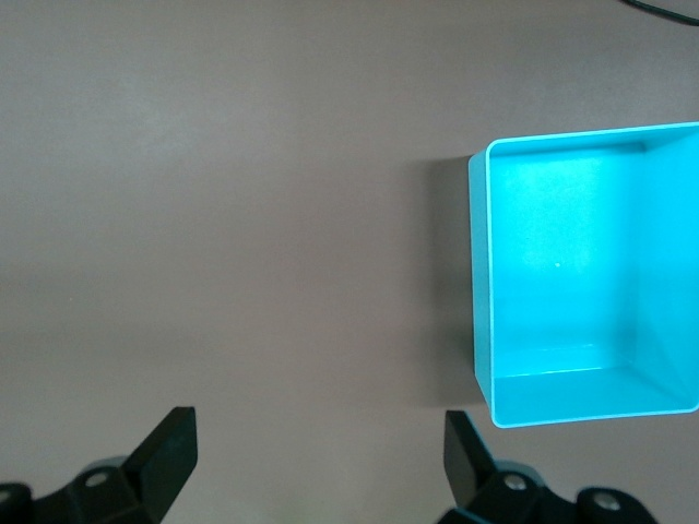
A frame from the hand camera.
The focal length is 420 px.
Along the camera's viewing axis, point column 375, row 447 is 23 inches out.
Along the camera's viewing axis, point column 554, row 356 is 22 inches out.
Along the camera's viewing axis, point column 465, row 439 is 5 inches out.
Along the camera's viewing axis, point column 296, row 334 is 22 inches out.
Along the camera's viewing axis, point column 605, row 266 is 22 inches out.
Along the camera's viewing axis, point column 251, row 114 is 20 inches out.
